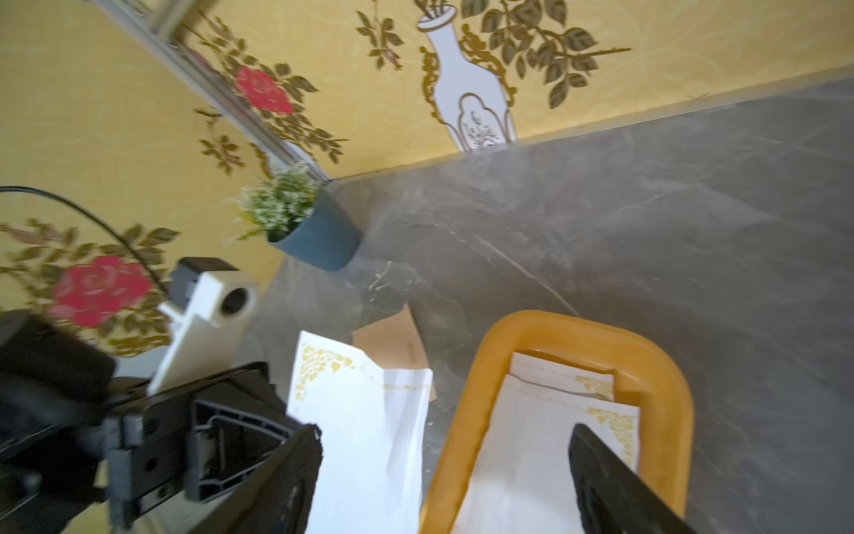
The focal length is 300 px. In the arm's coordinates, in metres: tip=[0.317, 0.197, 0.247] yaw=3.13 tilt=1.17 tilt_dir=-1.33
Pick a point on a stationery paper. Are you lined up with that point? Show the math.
Stationery paper: pixel (547, 373)
Spot straight below the gripper: (573, 484)
Gap right in the picture ≈ 0.000 m
Gap up in the picture ≈ 0.085 m
Picture right, in the arm's axes = (cos(yaw), sin(yaw)) = (cos(3.13), sin(3.13)) = (-1.000, 0.012)
Picture up, in the arm's axes = (-sin(yaw), cos(yaw)) = (-0.012, -1.000)
Move = gap right × picture right + gap up × picture up = 0.000 × (-1.000, 0.012) + 0.085 × (-0.012, -1.000) = (-0.001, -0.085) m
New position = tip + move = (0.317, 0.197) + (-0.001, -0.085) = (0.316, 0.112) m
Distance to move = √((-0.001)² + (-0.085)²) = 0.085 m
Lined up (within 0.02 m)? 0.085 ≥ 0.02, so no
